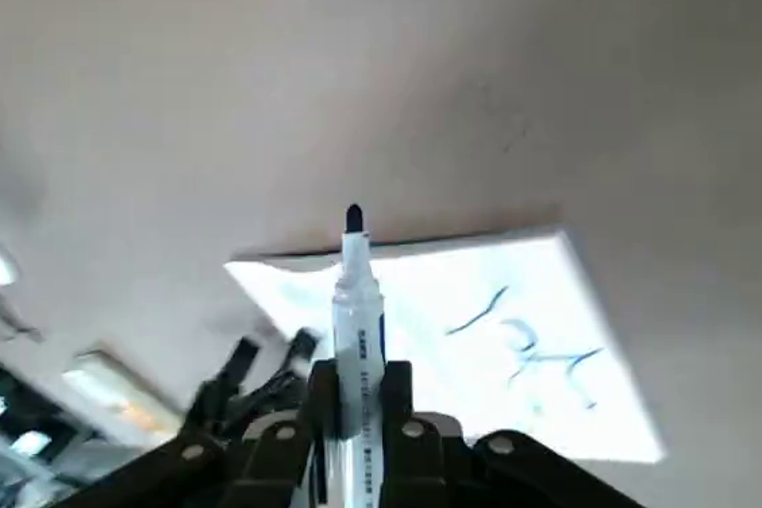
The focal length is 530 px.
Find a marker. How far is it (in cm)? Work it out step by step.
Pixel: (358, 303)
Edge pixels: (336, 362), (383, 361)
Size in the image = √((383 − 336)² + (362 − 361)²) = 47 px
True size ≈ 1.3 cm
Distance = focal length × true size / size in the image = 530 × 1.3 / 47 = 14.7 cm
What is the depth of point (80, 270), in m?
0.614
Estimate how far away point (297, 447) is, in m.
0.104
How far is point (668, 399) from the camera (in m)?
0.316
